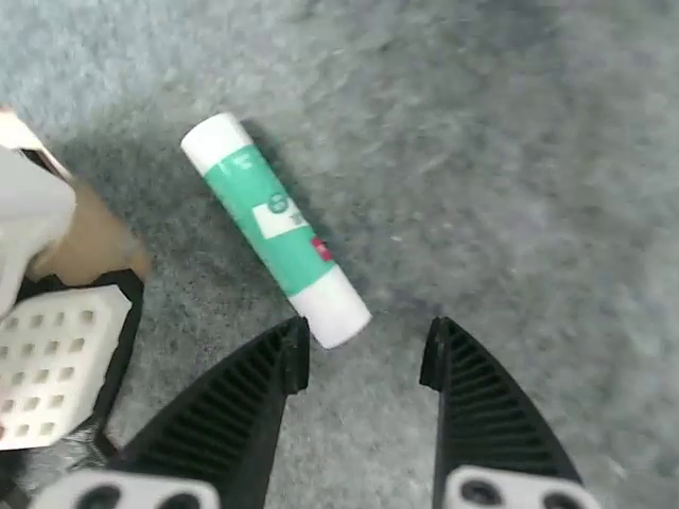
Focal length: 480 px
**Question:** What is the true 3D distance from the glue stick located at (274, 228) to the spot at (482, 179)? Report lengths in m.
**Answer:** 0.072 m

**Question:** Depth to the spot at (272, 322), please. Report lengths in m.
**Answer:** 0.172 m

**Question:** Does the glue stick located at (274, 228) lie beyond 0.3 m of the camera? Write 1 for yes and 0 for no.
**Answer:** 0

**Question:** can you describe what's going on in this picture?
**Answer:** a wrist camera looks down at a mottled grey surface, with two black ridged gripper fingers reaching in from the bottom. a green and white glue stick lies on the surface just ahead of them. at the left edge there's part of some white and black object with a grid of small holes.

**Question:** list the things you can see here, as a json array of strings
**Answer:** ["green and white glue stick", "two black gripper fingers", "white and black object with small holes", "mottled grey surface"]

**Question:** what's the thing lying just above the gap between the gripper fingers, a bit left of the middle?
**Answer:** it's a glue stick with a green label and white ends.

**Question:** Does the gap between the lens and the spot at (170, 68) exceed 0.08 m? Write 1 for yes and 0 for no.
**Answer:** 1

